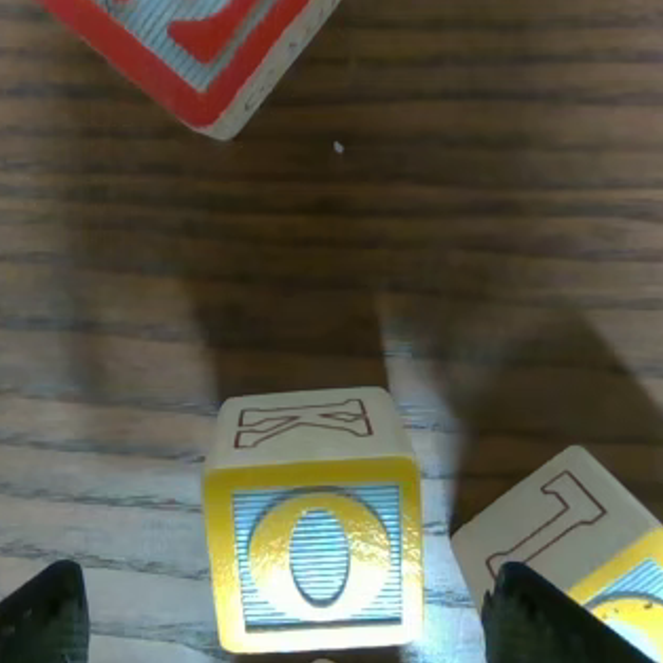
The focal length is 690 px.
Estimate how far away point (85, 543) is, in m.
0.128
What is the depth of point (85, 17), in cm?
7.7
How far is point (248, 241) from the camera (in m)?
0.113
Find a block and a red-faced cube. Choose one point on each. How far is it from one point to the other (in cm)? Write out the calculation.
Block: at (311, 493), depth ≈ 9.2 cm
Red-faced cube: at (203, 39), depth ≈ 7.7 cm
Gap across the image ≈ 5.5 cm
Depth gap = 9.2 - 7.7 = 1.5 cm
Straight-line distance = sqrt(gap across the image^2 + depth gap^2) = sqrt(5.5^2 + 1.5^2) = 5.7 cm
